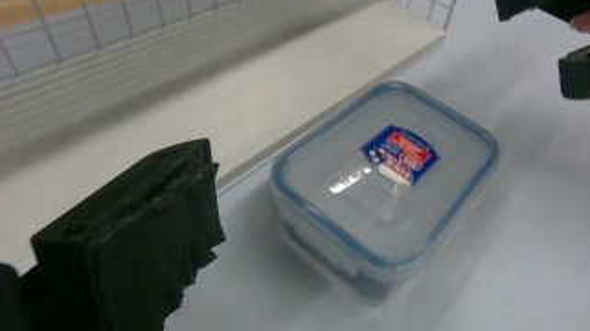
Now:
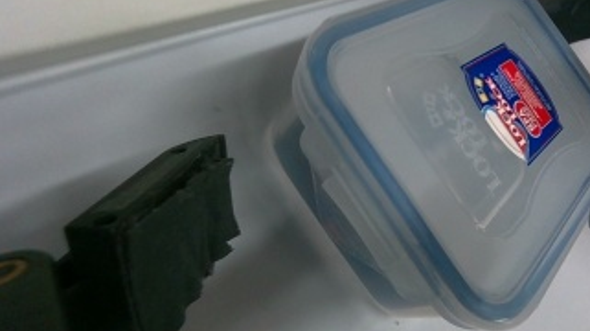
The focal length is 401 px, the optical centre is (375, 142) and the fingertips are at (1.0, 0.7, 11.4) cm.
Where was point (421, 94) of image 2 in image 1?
[337, 172]
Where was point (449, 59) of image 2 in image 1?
[352, 147]
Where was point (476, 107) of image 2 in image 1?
[372, 167]
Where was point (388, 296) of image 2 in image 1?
[375, 291]
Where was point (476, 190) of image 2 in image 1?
[379, 210]
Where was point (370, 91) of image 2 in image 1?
[308, 180]
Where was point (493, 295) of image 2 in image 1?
[396, 258]
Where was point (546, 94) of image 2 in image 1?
[425, 142]
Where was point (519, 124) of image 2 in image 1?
[404, 166]
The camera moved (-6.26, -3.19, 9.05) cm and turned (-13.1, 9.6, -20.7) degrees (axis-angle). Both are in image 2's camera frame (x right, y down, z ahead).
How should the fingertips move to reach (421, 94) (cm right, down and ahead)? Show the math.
Match in image 1: (337, 172)
Lens distortion: small
Without the rotation = (337, 172) rotated by (13.1, -9.6, 20.7) degrees = (276, 52)
Parallax in x = 276 - 421 = -145 px
Pixels from centre = 276 - 375 = -99 px
Depth = (focal length · move right - pixels from centre · move ahead) / parallax = (401 · (-6.26) - (-99) · 9.05) / (-145) = (-2510.26 - (-895.95)) / (-145) = -1614.31 / (-145) = 11.1 cm
Right of the camera = (x - centre x) · depth / focal length = (421 - 375) · 11.1 / 401 = 1.3 cm
Down from the camera = (y - centre y) · depth / focal length = (94 - 142) · 11.1 / 401 = -1.3 cm
Offset = (right, down, depth) - fingertips = (1.3, -1.3, 11.1) - (1.0, 0.7, 11.4) = (0.3, -2.0, -0.3) cm
Is that point where the fingertips would close? no
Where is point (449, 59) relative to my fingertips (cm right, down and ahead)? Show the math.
Match in image 1: (352, 147)
Lens distortion: small
Without the rotation = (352, 147) rotated by (13.1, -9.6, 20.7) degrees = (300, 33)
Parallax in x = 300 - 449 = -149 px
Pixels from centre = 300 - 375 = -75 px
Depth = (focal length · move right - pixels from centre · move ahead) / parallax = (401 · (-6.26) - (-75) · 9.05) / (-149) = (-2510.26 - (-678.75)) / (-149) = -1831.51 / (-149) = 12.3 cm
Right of the camera = (x - centre x) · depth / focal length = (449 - 375) · 12.3 / 401 = 2.3 cm
Down from the camera = (y - centre y) · depth / focal length = (59 - 142) · 12.3 / 401 = -2.5 cm
Offset = (right, down, depth) - fingertips = (2.3, -2.5, 12.3) - (1.0, 0.7, 11.4) = (1.3, -3.2, 0.9) cm
Is that point where the fingertips would close? no
